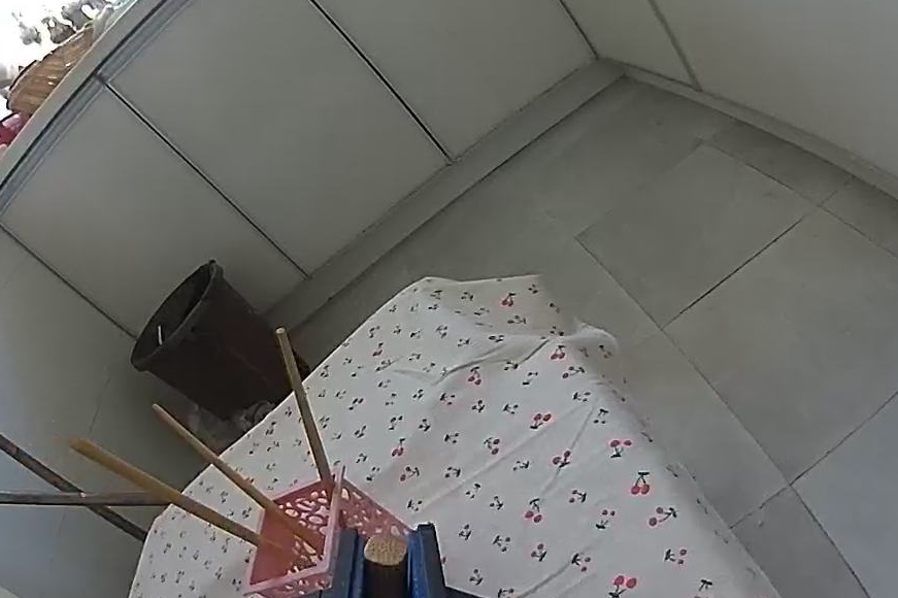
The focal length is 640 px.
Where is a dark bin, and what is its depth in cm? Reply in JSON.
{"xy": [206, 342], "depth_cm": 112.4}
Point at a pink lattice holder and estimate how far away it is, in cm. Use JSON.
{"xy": [270, 570], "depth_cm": 40.7}
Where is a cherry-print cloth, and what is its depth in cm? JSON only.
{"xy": [476, 407], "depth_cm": 51.0}
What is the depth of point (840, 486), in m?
0.49
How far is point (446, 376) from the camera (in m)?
0.55
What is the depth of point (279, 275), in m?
1.38
